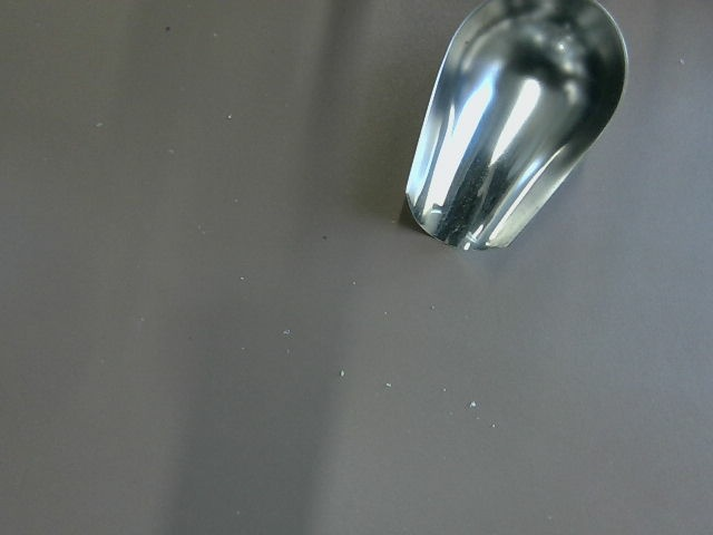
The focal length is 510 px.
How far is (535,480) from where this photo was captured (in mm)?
302

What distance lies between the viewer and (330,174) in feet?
1.03

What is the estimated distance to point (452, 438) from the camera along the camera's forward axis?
305 mm

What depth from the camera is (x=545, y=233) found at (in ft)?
1.01

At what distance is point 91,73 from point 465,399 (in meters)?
0.31

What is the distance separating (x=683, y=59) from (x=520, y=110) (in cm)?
11.3

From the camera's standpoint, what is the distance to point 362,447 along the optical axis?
1.005ft

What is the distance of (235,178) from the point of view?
0.32 meters

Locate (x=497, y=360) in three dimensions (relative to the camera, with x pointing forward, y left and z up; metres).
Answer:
(0.306, -0.083, -0.056)

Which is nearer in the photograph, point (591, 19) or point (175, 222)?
point (591, 19)

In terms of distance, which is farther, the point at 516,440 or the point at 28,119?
the point at 28,119

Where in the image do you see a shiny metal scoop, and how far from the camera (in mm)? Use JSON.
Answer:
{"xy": [514, 124], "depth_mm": 289}

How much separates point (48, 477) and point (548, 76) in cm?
37.6

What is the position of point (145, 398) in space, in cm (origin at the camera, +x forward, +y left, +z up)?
(31.2, 12.9, -8.0)

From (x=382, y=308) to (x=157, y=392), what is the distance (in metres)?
0.15

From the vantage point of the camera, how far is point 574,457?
0.30 meters

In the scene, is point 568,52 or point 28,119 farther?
point 28,119

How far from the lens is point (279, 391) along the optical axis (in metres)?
0.31
